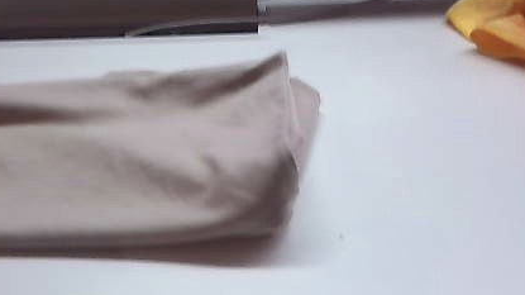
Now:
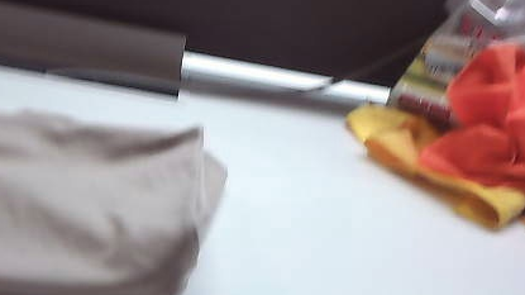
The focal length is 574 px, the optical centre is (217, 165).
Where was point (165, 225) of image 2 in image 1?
[260, 158]
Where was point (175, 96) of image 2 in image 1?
[255, 31]
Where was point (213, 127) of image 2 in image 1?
[299, 52]
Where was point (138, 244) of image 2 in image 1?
[236, 181]
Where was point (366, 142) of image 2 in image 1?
[472, 35]
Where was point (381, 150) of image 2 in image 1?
[491, 40]
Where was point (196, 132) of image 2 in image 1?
[279, 59]
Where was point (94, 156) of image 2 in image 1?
[180, 103]
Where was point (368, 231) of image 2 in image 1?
[487, 129]
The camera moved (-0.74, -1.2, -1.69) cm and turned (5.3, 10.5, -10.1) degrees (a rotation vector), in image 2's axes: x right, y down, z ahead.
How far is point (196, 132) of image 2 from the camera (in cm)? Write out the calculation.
Same point in image 1: (279, 59)
Lens distortion: small
Without the rotation = (279, 59) rotated by (-5.3, -10.5, 10.1) degrees = (187, 116)
Parallax in y = 116 − 132 = -16 px
Pixels from centre = 116 − 165 = -49 px
Depth = (focal length × move down − pixels from centre × move ahead) / parallax = (574 × (-1.2) − (-49) × (-1.69)) / (-16) = (-688.8 − 82.81) / (-16) = -771.61 / (-16) = 48.2 cm
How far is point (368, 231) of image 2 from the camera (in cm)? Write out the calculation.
Same point in image 1: (487, 129)
Lens distortion: small
Without the rotation = (487, 129) rotated by (-5.3, -10.5, 10.1) degrees = (366, 219)
Parallax in y = 219 − 231 = -12 px
Pixels from centre = 219 − 165 = 54 px
Depth = (focal length × move down − pixels from centre × move ahead) / parallax = (574 × (-1.2) − 54 × (-1.69)) / (-12) = (-688.8 − (-91.26)) / (-12) = -597.54 / (-12) = 49.8 cm
